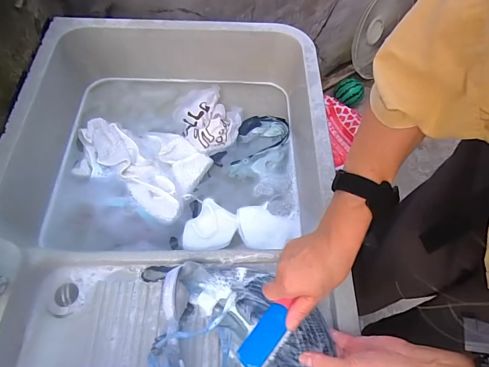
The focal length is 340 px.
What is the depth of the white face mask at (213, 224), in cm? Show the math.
Opposite edges: (184, 228), (237, 228)
Physical span ≈ 10.5 cm
Apparent span = 237 − 184 = 53 px
Depth = focal length × physical span / apparent span = 340 × 10.5 / 53 = 67.4 cm
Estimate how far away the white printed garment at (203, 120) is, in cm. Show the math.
Opposite edges: (183, 96), (231, 144)
Physical span ≈ 15.9 cm
Apparent span = √((231 − 183)² + (144 − 96)²) = 68 px
Depth = focal length × physical span / apparent span = 340 × 15.9 / 68 = 79.5 cm
